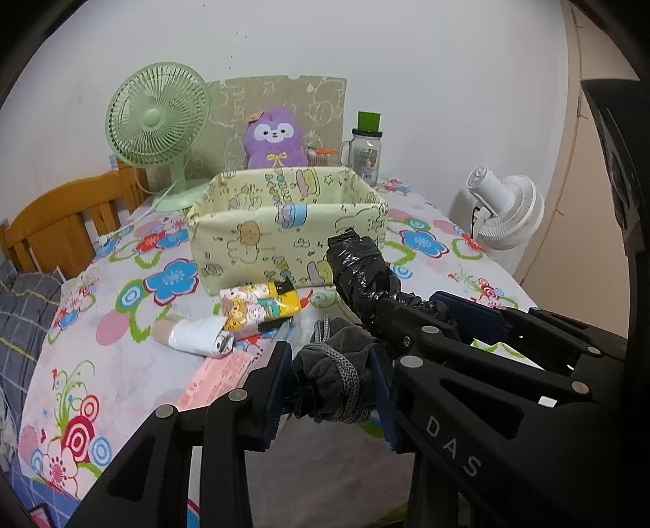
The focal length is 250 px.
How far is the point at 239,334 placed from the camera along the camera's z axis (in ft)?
0.68

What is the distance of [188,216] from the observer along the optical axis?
194 mm

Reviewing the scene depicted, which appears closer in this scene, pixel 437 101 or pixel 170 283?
pixel 170 283

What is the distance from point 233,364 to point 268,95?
0.63 meters

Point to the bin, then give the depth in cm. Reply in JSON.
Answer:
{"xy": [284, 231], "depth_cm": 22.1}

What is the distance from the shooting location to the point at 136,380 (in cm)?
16.9

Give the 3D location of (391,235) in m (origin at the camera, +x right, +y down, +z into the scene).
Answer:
(0.101, -0.077, 0.387)

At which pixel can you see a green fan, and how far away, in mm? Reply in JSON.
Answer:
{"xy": [159, 121], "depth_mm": 294}

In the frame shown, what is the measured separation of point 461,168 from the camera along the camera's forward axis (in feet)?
2.39

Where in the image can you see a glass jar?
[365, 154]

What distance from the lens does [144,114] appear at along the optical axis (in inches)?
10.59

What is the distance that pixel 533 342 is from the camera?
0.09m

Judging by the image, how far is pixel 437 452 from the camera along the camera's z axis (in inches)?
1.82

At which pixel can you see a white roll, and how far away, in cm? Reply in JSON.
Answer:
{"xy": [195, 339], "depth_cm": 18.9}

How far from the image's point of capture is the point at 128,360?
183mm

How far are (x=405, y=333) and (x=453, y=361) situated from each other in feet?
0.11

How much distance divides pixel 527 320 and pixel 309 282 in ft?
0.70

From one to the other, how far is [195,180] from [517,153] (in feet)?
3.86

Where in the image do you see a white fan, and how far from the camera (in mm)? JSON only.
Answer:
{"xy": [504, 211], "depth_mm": 630}

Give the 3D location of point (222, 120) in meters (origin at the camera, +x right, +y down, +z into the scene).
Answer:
(-0.271, -0.423, 0.502)

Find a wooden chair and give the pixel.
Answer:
(61, 219)

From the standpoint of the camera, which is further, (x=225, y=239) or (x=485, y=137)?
(x=485, y=137)

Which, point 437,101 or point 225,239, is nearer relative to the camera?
point 225,239
